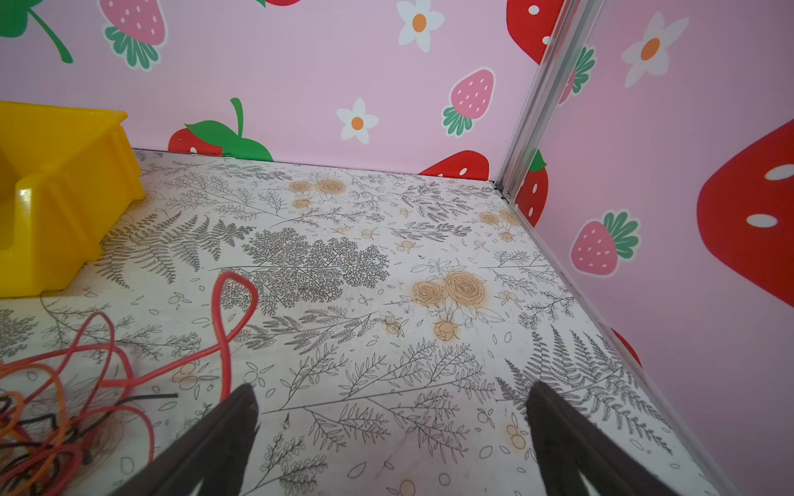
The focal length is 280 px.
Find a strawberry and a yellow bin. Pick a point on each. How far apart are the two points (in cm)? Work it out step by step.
Strawberry: at (605, 240), depth ≈ 33.1 cm
Yellow bin: at (70, 171), depth ≈ 20.6 cm
Difference in the image plane ≈ 49.5 cm
Depth difference = 33.1 - 20.6 = 12.5 cm
Total distance = √(difference in the image plane² + depth difference²) = √(49.5² + 12.5²) = 51.1 cm
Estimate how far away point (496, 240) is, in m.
0.346
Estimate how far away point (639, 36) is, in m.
0.299
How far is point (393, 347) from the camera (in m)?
0.218
